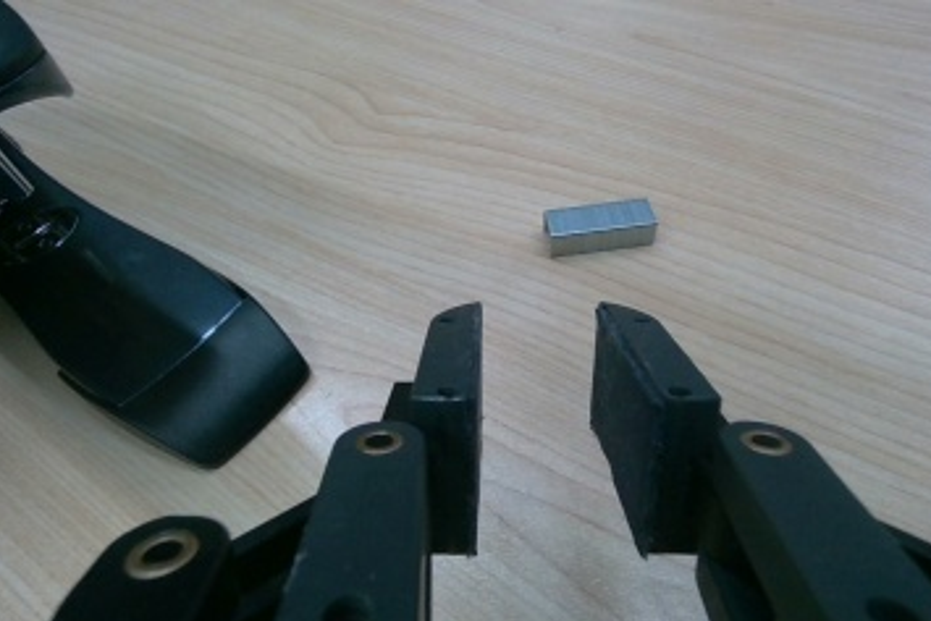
How broad is the staples, in cm? Number only. 1.4
Tell me the actual length of the staples. Answer in cm. Number only. 3.6
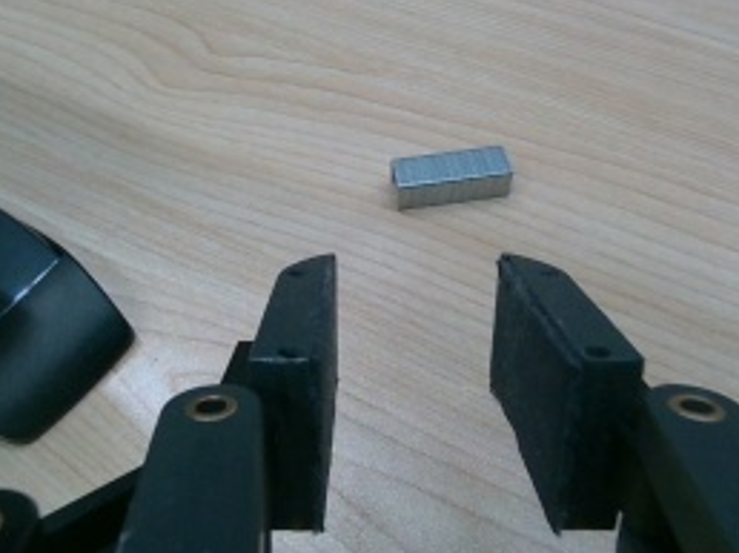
How broad is the staple block, in cm? Number only. 1.5
Tell me the actual length of the staple block. Answer in cm. Number only. 3.5
